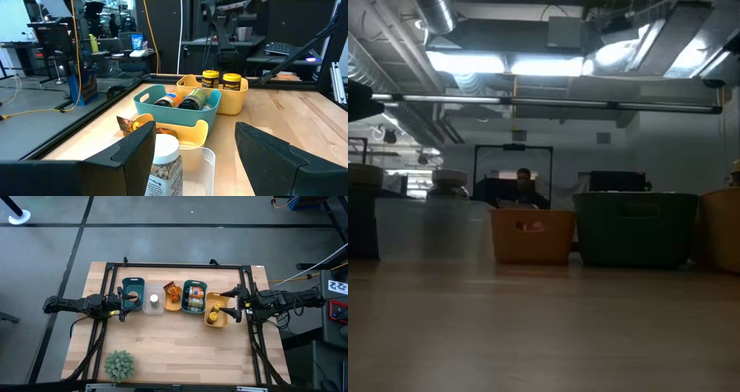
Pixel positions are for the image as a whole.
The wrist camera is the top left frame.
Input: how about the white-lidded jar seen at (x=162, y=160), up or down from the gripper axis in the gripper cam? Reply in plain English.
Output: Head down to aim at the white-lidded jar seen at (x=162, y=160).
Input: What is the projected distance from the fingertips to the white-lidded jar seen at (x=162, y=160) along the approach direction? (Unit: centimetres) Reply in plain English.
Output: 6.8 centimetres from the fingertips.
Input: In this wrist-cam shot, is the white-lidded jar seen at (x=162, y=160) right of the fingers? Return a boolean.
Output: false
